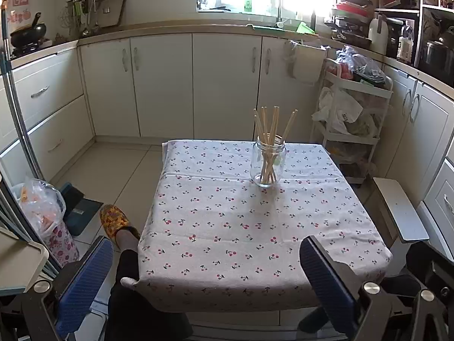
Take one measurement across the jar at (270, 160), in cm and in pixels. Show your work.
Real span ≈ 8.4 cm
Edge pixels: (251, 158), (284, 163)
Span in the image = √((284 − 251)² + (163 − 158)²) = 33 px
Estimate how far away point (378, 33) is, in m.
0.932
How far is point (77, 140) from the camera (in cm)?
136.8
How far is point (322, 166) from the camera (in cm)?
64.7
